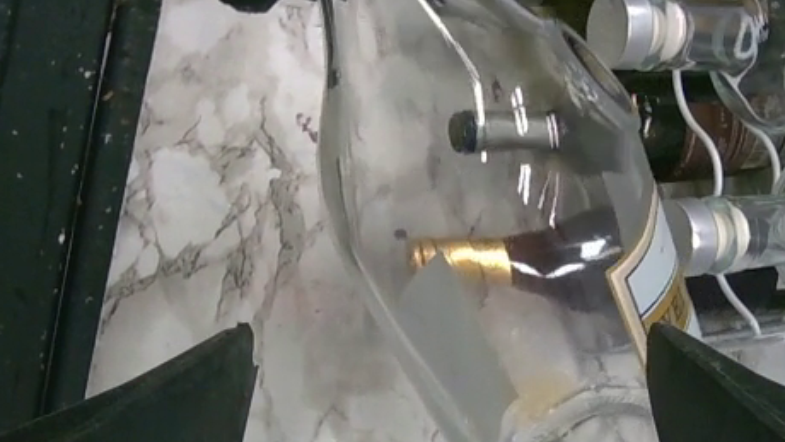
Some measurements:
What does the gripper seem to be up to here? It seems to be reaching for or handling a clear container among some bottles.
Looking at this frame, how far are the fingertips from the bottle located at (502, 338) in millimeters? No need to be exact. 26 mm
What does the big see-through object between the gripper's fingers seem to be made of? Clear glass or plastic
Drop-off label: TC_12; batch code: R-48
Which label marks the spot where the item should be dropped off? TC_12
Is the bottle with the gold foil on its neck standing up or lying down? It looks like it's lying on its side.
